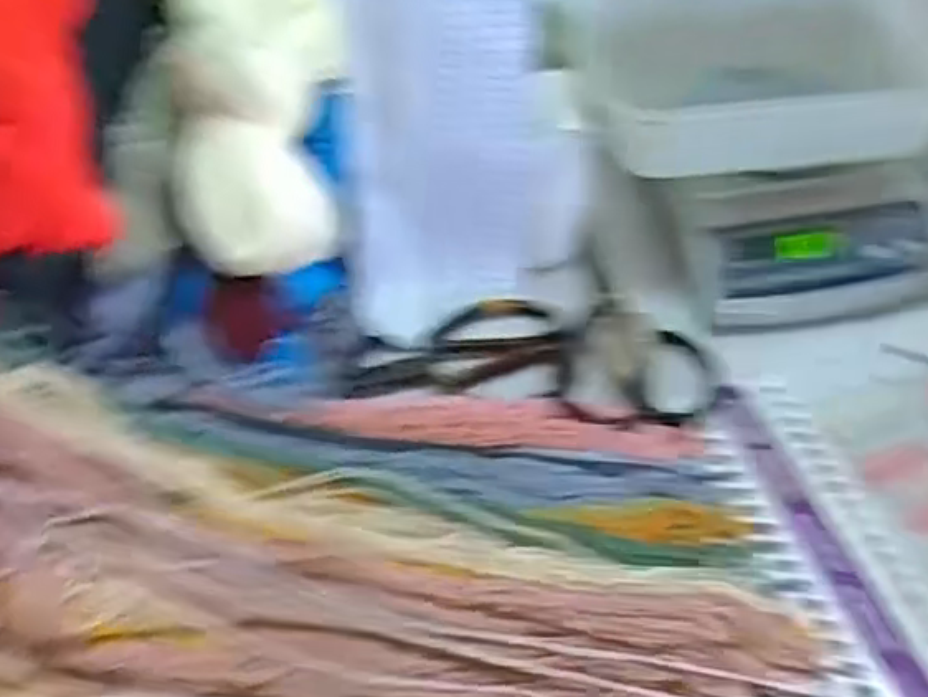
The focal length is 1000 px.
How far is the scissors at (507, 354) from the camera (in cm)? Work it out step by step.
Edges: (345, 375), (729, 389)
Physical size parallel to the image plane ≈ 25.5 cm
Size in pixels = sqrt((729 - 345)^2 + (389 - 375)^2) = 384 px
Depth = focal length * physical size / size in pixels = 1000 * 25.5 / 384 = 66.4 cm
